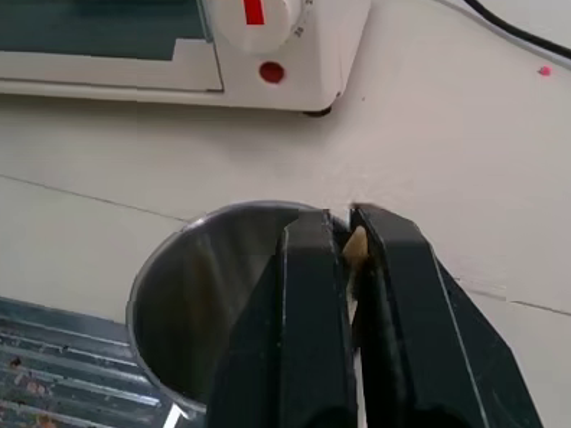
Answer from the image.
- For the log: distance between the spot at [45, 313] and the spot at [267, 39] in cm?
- 15.8 centimeters
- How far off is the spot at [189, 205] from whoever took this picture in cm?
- 30.7 centimeters
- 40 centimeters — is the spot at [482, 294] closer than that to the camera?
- yes
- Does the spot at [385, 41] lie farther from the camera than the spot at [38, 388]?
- yes
